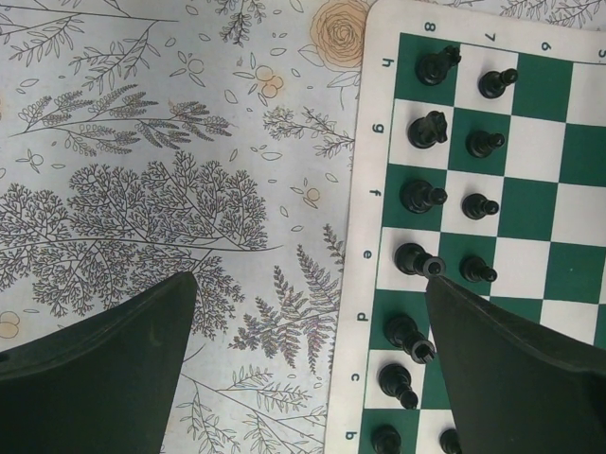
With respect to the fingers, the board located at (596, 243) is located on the right.
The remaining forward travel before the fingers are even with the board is 7.8 centimetres.
